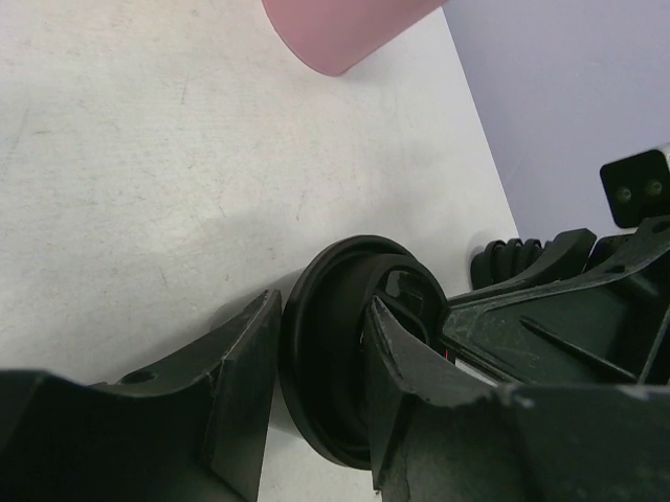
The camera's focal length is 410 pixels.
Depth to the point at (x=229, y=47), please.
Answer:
26 cm or so.
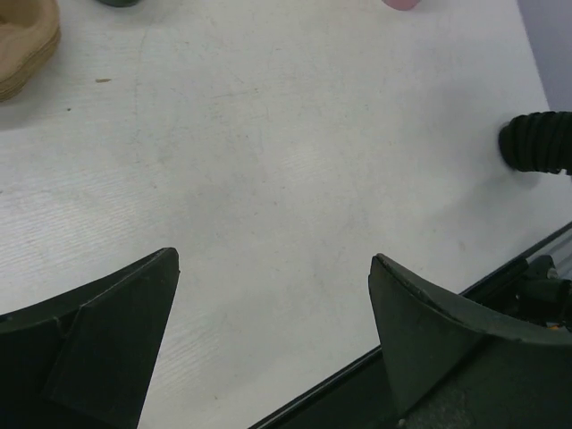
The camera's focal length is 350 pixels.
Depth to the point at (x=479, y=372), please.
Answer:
6 cm or so.
